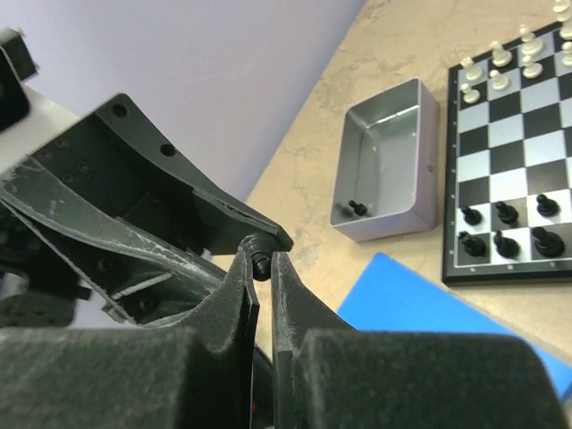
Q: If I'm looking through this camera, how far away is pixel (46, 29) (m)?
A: Approximately 0.524 metres.
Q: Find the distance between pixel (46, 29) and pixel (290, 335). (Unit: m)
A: Approximately 0.629 metres.
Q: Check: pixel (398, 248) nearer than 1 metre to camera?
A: Yes.
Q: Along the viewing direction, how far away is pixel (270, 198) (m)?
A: Approximately 0.682 metres.
